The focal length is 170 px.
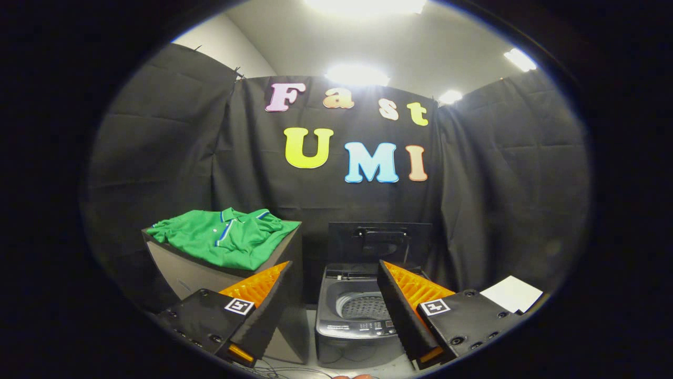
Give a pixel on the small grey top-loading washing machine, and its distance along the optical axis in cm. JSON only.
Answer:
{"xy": [357, 316], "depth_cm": 46.4}

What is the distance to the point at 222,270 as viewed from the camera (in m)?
0.200

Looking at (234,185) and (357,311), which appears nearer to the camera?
(357,311)

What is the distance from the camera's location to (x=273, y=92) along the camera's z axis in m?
0.989

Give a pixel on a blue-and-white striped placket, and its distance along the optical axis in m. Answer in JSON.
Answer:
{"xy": [224, 235], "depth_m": 0.271}

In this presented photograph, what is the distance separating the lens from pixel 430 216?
47.29 inches

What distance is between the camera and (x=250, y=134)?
3.169 feet

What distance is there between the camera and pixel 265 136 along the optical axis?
0.993 meters

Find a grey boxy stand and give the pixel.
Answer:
[194, 273]

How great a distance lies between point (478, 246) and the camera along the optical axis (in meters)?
0.796

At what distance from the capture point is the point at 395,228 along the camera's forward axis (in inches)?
21.61

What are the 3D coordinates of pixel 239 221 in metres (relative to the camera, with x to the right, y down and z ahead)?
(-0.267, 0.073, 0.393)

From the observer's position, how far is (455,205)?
1.017 metres

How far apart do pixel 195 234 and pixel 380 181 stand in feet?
3.504

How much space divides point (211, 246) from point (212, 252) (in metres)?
0.018

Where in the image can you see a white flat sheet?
(512,292)

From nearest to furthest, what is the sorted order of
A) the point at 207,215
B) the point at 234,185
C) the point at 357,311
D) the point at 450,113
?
1. the point at 207,215
2. the point at 357,311
3. the point at 234,185
4. the point at 450,113

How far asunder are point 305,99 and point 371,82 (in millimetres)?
655

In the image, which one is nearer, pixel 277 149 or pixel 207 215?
pixel 207 215

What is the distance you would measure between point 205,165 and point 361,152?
103.4 centimetres

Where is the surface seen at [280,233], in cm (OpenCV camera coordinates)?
(-13.7, 9.4, 36.4)
